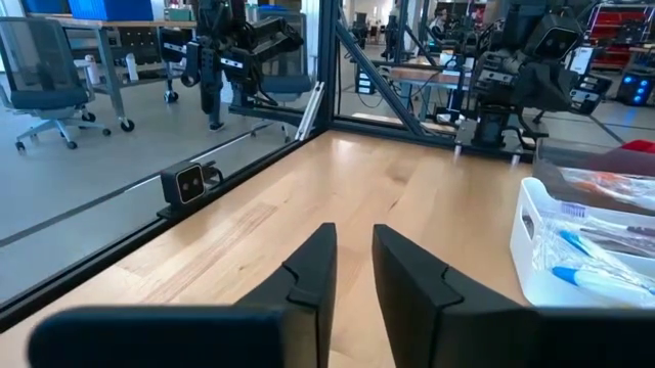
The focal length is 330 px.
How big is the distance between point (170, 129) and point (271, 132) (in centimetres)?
104.4

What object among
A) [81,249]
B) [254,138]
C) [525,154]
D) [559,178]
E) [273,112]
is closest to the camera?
[559,178]

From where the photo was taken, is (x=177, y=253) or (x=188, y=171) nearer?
(x=177, y=253)

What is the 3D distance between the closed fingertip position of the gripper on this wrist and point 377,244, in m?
0.01

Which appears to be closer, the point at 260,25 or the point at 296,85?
the point at 260,25

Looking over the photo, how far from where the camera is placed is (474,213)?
46.1 centimetres

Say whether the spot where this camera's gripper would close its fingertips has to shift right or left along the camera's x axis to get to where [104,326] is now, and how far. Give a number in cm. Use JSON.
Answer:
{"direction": "left", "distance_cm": 3.3}

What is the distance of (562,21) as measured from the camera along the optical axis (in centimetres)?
44.9

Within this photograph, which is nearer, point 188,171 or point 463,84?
point 188,171

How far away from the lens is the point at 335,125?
30.99 inches

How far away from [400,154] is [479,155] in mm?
162

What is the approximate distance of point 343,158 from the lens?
0.63 m

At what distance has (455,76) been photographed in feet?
5.86

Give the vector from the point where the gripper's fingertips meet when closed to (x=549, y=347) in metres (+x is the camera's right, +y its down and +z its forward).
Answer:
(0.014, 0.000, -0.073)

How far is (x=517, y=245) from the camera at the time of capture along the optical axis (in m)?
0.36

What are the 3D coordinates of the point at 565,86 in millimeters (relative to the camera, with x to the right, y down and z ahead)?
(318, -127, 438)

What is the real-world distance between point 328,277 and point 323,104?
0.72 metres

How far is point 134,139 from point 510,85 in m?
3.38

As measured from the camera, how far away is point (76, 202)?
2.04 meters

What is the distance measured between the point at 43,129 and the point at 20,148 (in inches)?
9.52

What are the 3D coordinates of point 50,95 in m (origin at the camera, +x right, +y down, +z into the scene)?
(-2.300, -0.721, 2.745)

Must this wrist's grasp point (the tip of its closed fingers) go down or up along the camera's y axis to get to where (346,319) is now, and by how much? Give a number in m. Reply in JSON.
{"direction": "down", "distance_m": 0.101}

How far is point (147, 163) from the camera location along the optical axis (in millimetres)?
2639

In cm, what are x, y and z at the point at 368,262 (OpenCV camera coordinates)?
(4.6, 8.7, 36.0)

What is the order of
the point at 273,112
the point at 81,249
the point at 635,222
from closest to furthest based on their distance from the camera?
the point at 635,222, the point at 273,112, the point at 81,249

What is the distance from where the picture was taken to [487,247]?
1.275 ft

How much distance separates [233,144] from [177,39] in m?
2.44
